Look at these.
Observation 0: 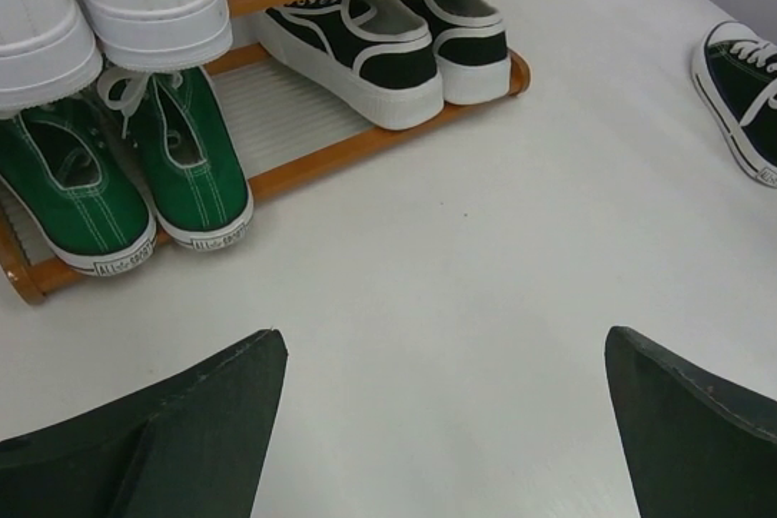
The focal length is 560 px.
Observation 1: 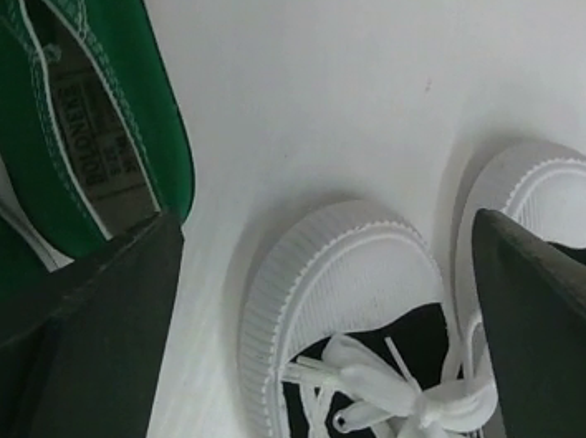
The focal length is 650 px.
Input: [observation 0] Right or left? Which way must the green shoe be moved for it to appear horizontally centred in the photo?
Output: Right.
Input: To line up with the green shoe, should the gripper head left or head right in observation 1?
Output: Left.
